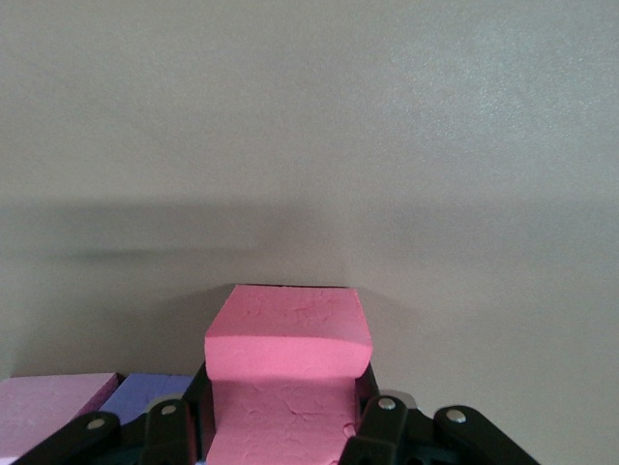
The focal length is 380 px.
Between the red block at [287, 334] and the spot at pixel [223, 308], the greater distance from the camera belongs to the spot at pixel [223, 308].
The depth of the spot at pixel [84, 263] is 192 mm.
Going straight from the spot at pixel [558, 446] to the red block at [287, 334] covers 188 mm.
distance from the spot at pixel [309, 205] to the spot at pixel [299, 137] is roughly 33 mm
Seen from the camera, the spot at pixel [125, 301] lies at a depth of 196 mm.
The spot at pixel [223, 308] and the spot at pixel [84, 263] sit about 91 mm from each other.
